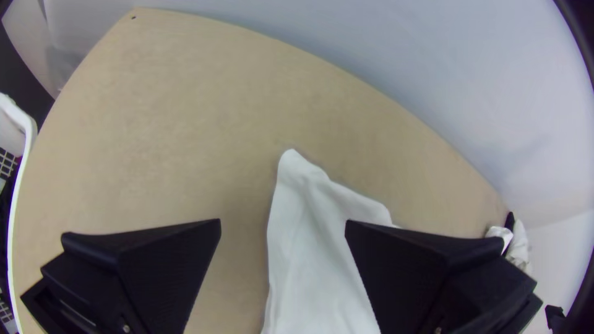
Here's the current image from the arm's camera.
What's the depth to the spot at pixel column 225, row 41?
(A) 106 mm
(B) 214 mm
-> (B)
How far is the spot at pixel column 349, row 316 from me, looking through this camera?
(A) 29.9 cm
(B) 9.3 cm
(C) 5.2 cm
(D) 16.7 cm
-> (D)
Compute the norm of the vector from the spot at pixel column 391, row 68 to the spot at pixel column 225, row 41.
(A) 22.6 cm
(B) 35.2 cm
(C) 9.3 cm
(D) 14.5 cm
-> (A)
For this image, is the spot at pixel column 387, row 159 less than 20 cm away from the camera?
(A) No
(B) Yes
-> (A)
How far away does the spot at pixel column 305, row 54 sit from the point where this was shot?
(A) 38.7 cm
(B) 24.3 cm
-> (B)
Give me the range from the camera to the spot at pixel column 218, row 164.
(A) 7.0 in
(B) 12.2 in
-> (A)
